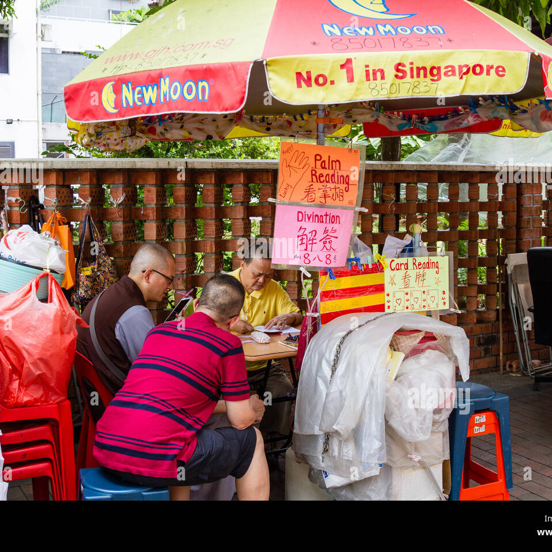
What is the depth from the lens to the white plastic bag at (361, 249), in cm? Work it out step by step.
Opposite edges: (353, 239), (373, 262)
True size parallel to the image plane ~ 18.3 cm
Size in the image = sqrt((373 - 353)**2 + (262 - 239)**2) = 30 px
Focal length ~ 680 px
Depth = focal length * true size / size in the image = 680 * 18.3 / 30 = 414.8 cm
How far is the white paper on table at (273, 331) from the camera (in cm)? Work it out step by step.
Opposite edges: (254, 329), (300, 330)
True size parallel to the image plane ~ 29.9 cm
Size in the image = sqrt((300 - 254)**2 + (330 - 329)**2) = 46 px
Depth = focal length * true size / size in the image = 680 * 29.9 / 46 = 442.0 cm
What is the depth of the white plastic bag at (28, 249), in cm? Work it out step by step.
Opposite edges: (0, 243), (65, 262)
True size parallel to the image plane ~ 39.8 cm
Size in the image = sqrt((65 - 0)**2 + (262 - 243)**2) = 68 px
Depth = focal length * true size / size in the image = 680 * 39.8 / 68 = 398.0 cm
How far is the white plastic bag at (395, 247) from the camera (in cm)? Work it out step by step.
Opposite edges: (384, 244), (410, 244)
True size parallel to the image plane ~ 16.6 cm
Size in the image = 410 - 384 = 26 px
Depth = focal length * true size / size in the image = 680 * 16.6 / 26 = 434.2 cm
